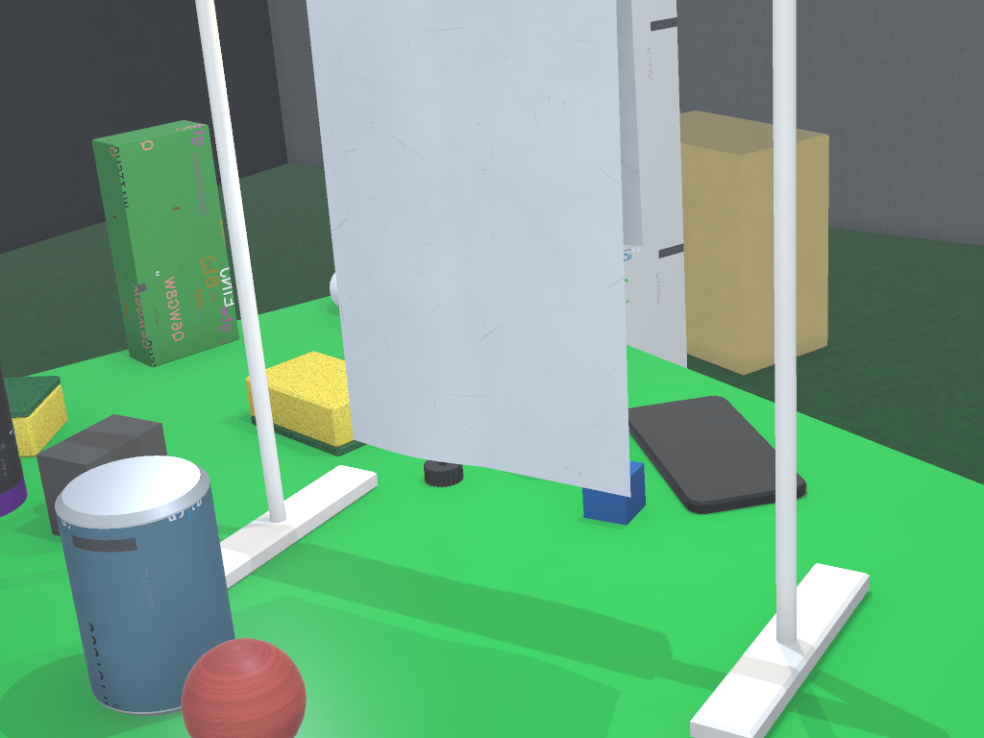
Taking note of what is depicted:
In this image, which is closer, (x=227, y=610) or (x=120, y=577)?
(x=120, y=577)

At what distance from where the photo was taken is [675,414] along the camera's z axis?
997mm

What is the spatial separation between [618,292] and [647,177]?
1775 mm

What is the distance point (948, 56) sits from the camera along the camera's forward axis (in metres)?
3.872

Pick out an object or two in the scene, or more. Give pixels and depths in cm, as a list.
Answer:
- gear (442, 474): 93.5 cm
- box (166, 240): 116.9 cm

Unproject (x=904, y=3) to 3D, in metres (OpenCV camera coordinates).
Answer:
(1.096, -0.971, 3.899)

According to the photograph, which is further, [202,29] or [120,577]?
[202,29]

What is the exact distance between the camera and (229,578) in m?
0.830

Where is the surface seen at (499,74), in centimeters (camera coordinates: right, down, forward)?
(0.3, -13.7, 68.5)

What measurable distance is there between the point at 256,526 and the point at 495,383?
214 millimetres

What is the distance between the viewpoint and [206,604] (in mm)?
713

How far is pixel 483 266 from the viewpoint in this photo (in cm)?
72.4

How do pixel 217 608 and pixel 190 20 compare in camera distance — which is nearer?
pixel 217 608

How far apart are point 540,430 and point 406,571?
14.9 centimetres

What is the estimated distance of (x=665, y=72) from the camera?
2.393 m

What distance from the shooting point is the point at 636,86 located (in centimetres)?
236.7

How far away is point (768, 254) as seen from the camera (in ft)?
10.436

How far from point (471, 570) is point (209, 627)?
0.172 metres
